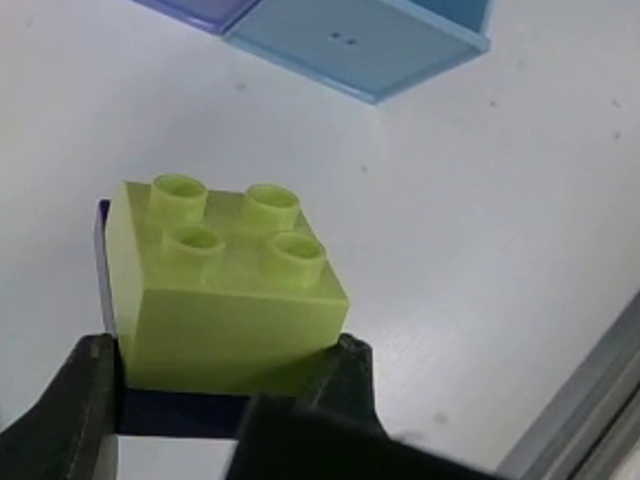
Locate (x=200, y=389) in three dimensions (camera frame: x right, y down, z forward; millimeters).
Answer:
(-19, 24, 134)

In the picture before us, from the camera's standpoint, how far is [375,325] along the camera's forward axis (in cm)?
36.4

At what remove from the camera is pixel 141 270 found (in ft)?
0.41

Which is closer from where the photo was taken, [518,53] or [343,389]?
[343,389]

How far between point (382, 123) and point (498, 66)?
7.0 centimetres

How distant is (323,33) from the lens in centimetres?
32.9

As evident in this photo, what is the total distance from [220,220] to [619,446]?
0.32 m

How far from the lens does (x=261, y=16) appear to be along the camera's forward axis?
1.065ft

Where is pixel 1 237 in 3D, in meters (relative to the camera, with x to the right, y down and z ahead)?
(-0.114, -0.001, 0.295)

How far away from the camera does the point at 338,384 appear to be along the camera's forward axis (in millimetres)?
120

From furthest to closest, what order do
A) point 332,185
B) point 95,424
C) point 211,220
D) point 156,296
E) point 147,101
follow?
point 332,185, point 147,101, point 211,220, point 156,296, point 95,424

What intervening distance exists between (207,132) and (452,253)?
12.2 cm

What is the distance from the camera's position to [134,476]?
1.011 ft

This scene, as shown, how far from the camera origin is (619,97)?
1.453 ft

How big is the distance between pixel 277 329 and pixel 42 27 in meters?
0.22

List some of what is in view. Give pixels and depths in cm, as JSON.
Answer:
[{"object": "pale yellow-green brick", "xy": [218, 288], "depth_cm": 12.5}]

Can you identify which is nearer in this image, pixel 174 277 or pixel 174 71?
pixel 174 277

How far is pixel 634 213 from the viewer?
1.440ft
